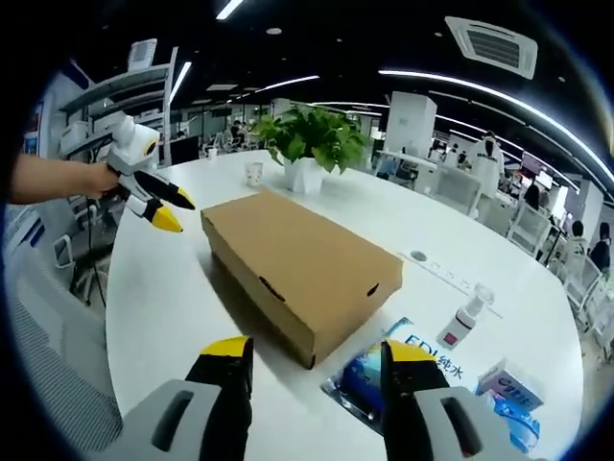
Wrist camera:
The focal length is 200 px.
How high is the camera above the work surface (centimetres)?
22.8 cm
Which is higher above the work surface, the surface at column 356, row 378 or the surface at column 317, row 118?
the surface at column 317, row 118
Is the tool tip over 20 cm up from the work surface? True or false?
false
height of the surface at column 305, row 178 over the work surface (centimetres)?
5.2 cm
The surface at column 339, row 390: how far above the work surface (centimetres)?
0.0 cm
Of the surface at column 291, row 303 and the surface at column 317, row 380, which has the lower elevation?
the surface at column 317, row 380
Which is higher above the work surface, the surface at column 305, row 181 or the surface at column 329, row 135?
the surface at column 329, row 135
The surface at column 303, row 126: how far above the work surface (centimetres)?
23.1 cm
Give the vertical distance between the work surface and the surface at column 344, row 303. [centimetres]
9.2 cm
